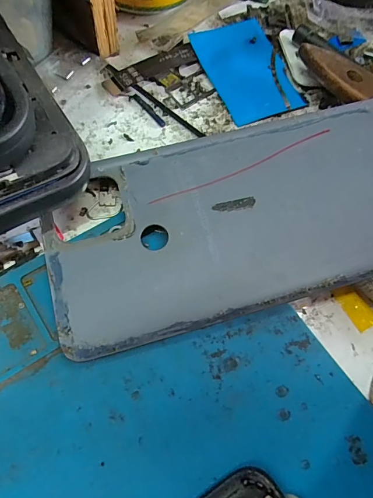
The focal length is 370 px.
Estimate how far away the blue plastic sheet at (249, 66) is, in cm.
18.3
